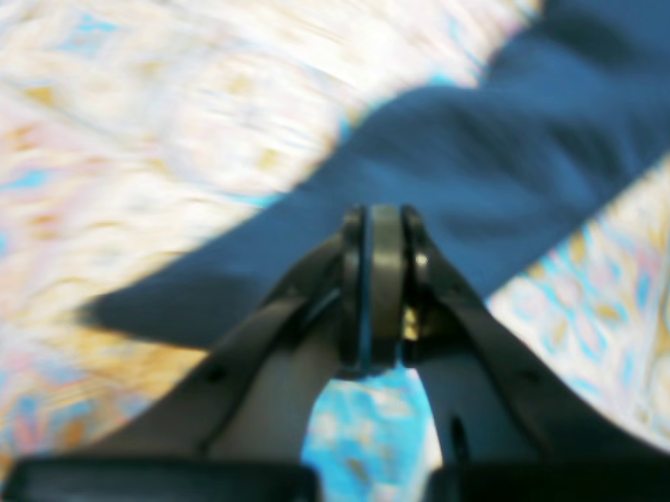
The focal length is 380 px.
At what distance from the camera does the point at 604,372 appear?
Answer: The depth is 170 millimetres.
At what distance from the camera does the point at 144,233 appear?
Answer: The depth is 186 millimetres.
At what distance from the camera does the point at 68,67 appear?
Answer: The depth is 204 millimetres.
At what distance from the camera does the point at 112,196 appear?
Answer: The depth is 190 millimetres.
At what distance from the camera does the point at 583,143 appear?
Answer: The depth is 186 millimetres.
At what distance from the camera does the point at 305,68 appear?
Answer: The depth is 201 millimetres.
